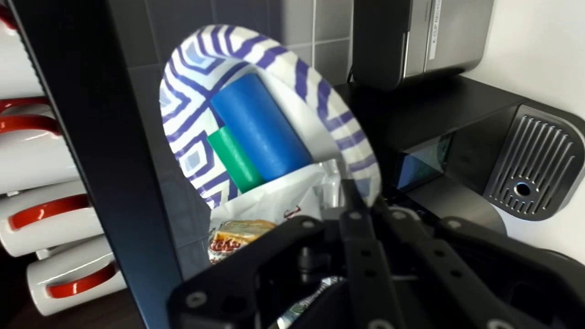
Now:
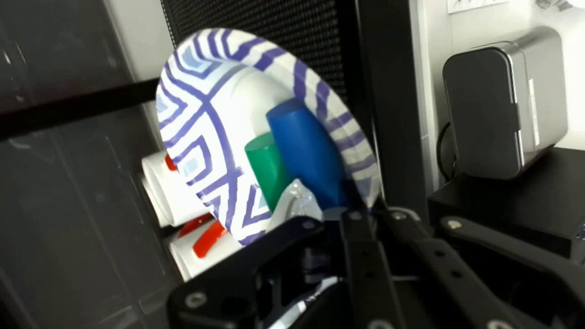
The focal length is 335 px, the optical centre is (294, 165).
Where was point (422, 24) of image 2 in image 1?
out of view
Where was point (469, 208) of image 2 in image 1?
hidden
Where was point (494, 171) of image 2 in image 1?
[379, 78]
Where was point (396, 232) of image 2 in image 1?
on the gripper
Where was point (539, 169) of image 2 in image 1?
[429, 90]
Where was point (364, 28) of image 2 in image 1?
out of view
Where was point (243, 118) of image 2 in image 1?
out of view
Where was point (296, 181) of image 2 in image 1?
moved
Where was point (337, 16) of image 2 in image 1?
out of view
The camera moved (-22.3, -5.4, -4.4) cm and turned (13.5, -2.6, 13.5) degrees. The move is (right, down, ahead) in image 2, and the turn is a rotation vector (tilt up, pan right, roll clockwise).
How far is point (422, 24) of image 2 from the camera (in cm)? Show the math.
Match in image 1: out of view, so can't triangulate
Depth by eye ~ 76.1 cm
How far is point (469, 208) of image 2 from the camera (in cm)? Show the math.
Match in image 1: hidden, so can't triangulate
Depth by eye ~ 58.0 cm
